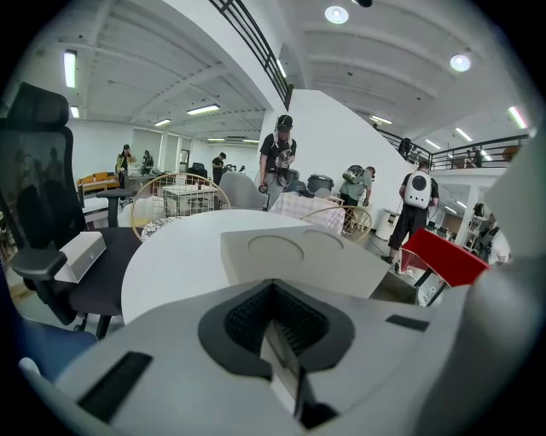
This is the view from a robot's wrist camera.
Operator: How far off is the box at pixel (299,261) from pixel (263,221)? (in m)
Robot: approx 0.257 m
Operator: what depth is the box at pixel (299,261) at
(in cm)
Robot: It's 16.0 cm away.
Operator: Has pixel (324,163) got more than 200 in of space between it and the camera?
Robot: no
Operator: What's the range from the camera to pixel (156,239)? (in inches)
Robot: Depth: 8.0 in.
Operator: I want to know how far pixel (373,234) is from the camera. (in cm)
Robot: Around 291.9 cm.
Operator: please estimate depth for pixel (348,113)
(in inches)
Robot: Around 105.1 in.
